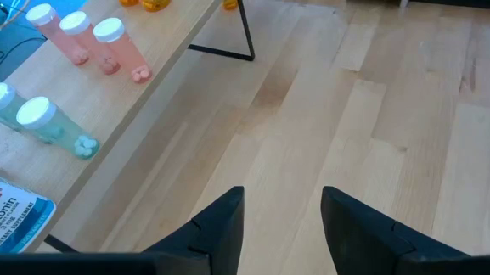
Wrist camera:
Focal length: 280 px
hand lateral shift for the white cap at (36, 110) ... left: 17.9 centimeters
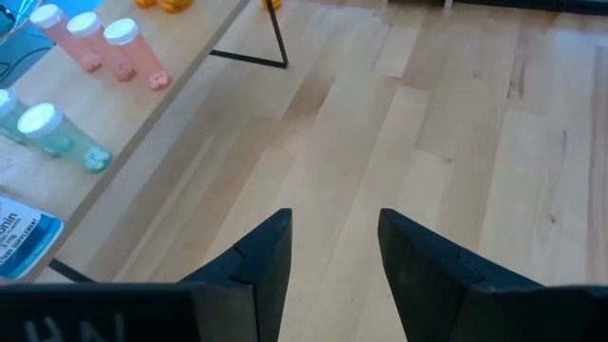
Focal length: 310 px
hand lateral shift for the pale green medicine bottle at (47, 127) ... left: 19.2 centimeters
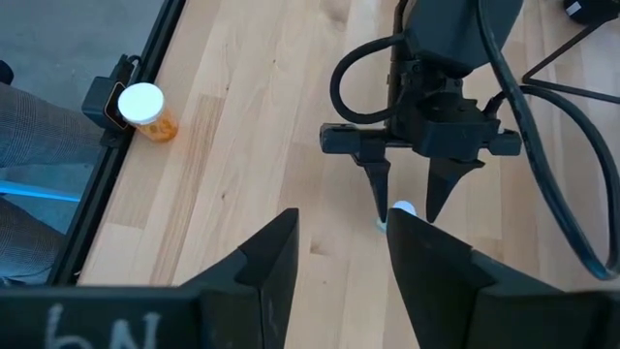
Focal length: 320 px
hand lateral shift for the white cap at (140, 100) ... left: 18.6 centimeters
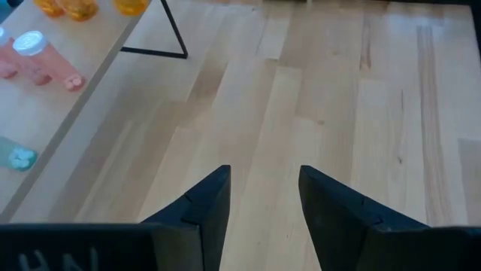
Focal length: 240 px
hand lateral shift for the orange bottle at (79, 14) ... left: 23.0 centimeters
